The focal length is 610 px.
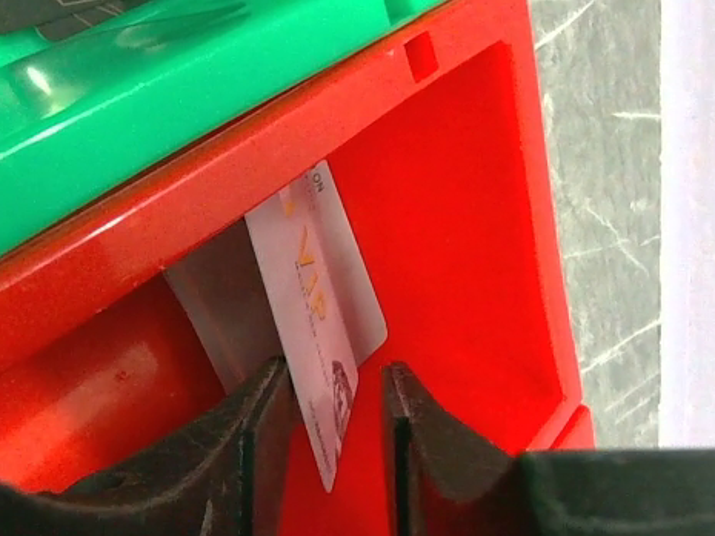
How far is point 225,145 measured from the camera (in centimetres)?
8.2

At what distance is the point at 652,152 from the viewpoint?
0.375 m

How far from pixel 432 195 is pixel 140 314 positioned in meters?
0.082

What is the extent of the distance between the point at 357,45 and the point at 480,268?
0.082 meters

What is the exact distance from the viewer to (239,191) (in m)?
0.083

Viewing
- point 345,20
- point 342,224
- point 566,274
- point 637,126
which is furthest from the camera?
point 637,126

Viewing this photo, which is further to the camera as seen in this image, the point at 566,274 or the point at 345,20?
the point at 566,274

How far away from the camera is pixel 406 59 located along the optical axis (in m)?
0.101

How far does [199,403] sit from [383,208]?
0.078 metres

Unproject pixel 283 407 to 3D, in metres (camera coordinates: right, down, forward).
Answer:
(-0.015, 0.029, 0.125)

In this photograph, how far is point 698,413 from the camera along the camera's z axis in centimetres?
47.6

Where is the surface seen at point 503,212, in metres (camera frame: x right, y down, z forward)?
(0.035, -0.013, 0.145)

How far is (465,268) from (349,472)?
0.068 metres

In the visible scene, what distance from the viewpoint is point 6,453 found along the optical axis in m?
0.140

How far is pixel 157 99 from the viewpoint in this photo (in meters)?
0.075

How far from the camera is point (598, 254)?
0.347 m

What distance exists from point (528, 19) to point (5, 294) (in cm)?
10.6

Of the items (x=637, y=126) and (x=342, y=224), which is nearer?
(x=342, y=224)

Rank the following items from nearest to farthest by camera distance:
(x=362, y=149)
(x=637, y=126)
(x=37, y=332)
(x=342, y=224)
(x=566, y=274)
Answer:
(x=37, y=332) → (x=362, y=149) → (x=342, y=224) → (x=566, y=274) → (x=637, y=126)

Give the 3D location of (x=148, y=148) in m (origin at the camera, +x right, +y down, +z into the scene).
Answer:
(-0.026, -0.015, 0.075)

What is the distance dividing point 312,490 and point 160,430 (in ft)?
0.153

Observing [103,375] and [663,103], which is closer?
[103,375]

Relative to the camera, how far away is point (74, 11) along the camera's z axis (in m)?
0.135
